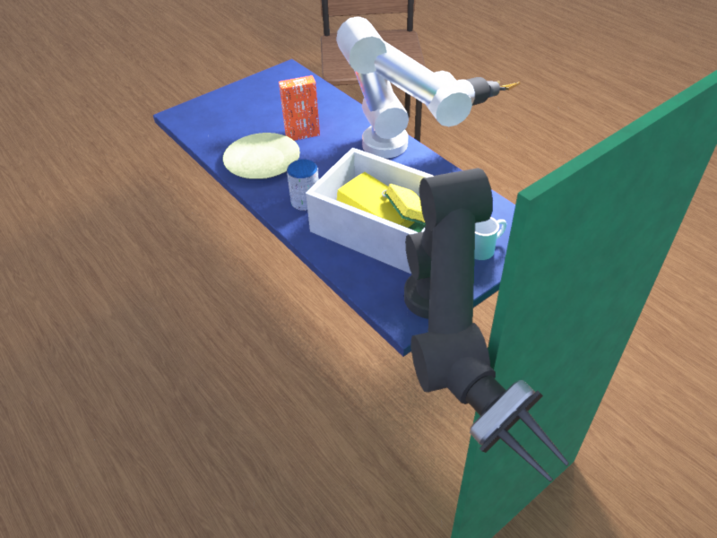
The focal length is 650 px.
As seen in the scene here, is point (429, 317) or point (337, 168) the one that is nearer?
point (429, 317)

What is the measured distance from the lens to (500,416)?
0.941 metres

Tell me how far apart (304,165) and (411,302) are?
0.453m

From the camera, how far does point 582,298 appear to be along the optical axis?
3.712 ft

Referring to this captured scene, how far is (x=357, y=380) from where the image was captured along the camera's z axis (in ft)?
7.199

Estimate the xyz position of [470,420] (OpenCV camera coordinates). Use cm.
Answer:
(35.9, 48.6, 207.8)

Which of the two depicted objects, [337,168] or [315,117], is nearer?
[337,168]

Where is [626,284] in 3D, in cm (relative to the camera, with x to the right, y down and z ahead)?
(52.1, 3.1, 125.8)

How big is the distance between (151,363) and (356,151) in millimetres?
1173

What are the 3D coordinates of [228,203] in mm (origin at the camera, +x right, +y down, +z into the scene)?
(-576, -287, 2853)

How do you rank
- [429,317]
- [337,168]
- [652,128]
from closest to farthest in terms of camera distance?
1. [652,128]
2. [429,317]
3. [337,168]

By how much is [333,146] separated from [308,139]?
8.1cm

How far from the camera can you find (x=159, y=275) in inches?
100.82

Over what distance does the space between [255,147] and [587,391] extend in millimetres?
1077

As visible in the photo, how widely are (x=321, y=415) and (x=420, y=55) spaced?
5.285 feet

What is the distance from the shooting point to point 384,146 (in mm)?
1732

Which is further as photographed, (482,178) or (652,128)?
(482,178)

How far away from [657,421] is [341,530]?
1.053 m

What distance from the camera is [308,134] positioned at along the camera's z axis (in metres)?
1.820

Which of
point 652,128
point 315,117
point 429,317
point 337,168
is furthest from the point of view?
point 315,117

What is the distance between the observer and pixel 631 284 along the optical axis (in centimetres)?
128.2

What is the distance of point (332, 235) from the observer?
59.93 inches

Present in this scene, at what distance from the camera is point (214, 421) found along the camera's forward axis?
2.099 m
